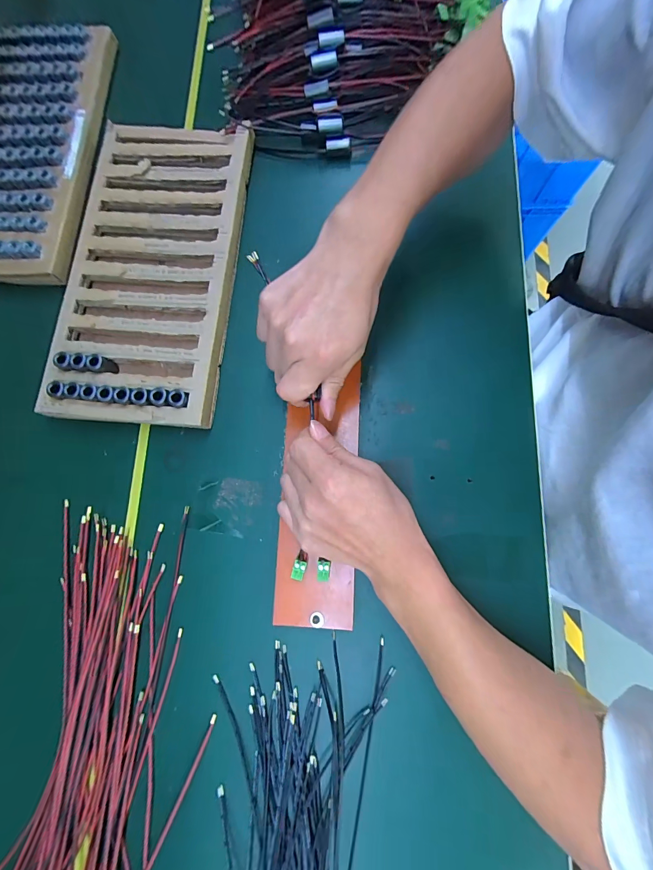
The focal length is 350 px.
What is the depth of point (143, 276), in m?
0.372
